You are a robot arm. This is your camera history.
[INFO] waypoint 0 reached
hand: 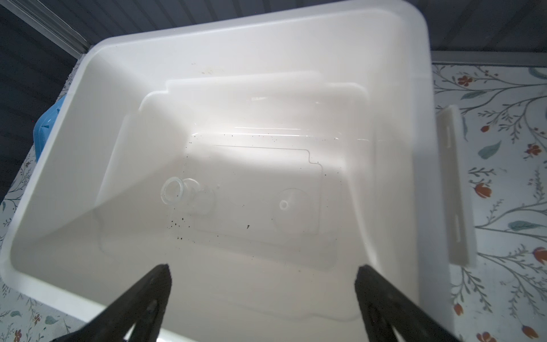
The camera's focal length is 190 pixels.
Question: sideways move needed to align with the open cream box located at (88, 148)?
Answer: left by 0.198 metres

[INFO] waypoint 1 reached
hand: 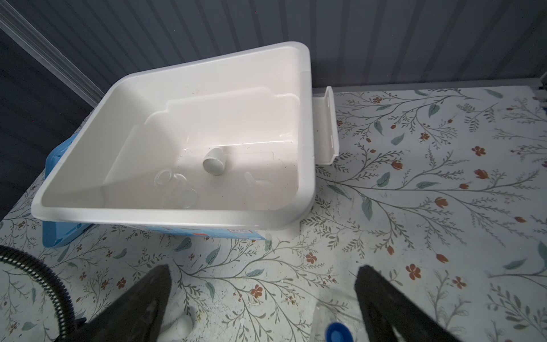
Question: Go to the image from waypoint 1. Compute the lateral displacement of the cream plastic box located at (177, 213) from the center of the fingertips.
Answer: left by 0.074 metres

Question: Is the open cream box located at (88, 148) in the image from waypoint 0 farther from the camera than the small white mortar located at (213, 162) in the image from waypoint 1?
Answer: no

